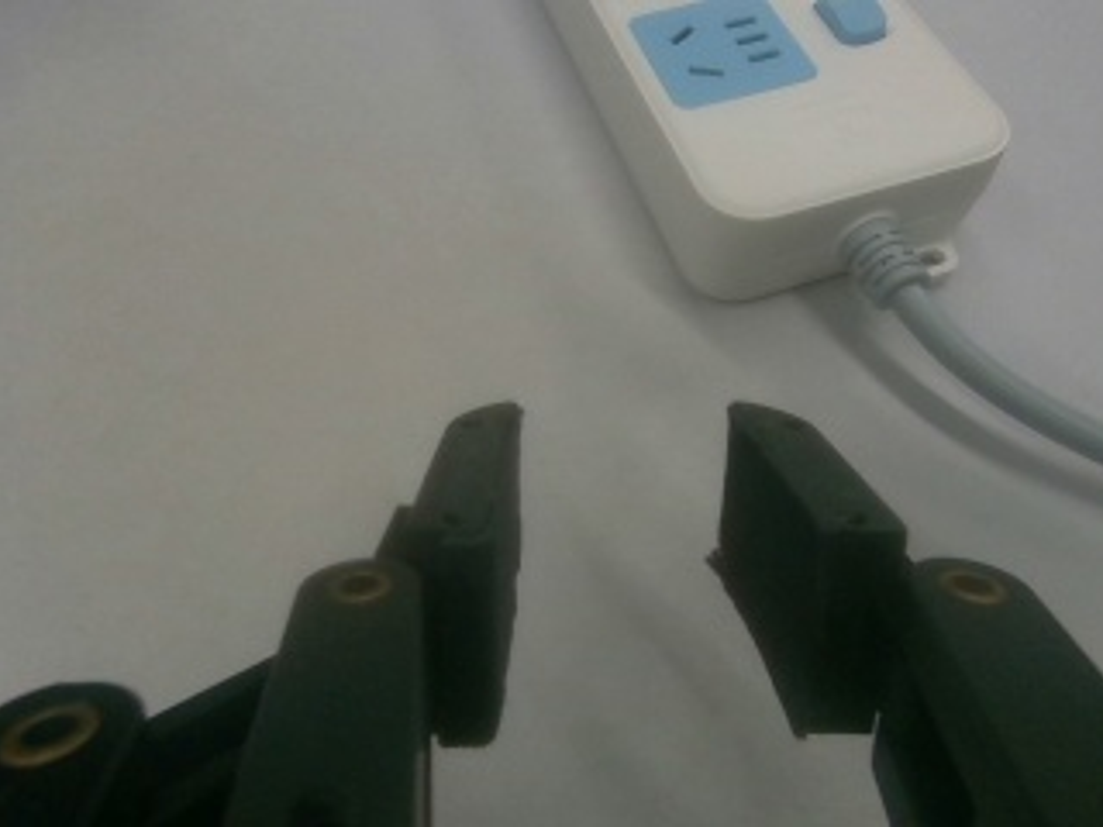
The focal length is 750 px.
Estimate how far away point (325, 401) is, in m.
0.166
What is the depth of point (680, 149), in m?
0.157
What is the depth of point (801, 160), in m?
0.154
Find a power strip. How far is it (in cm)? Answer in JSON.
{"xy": [797, 115], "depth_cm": 16.0}
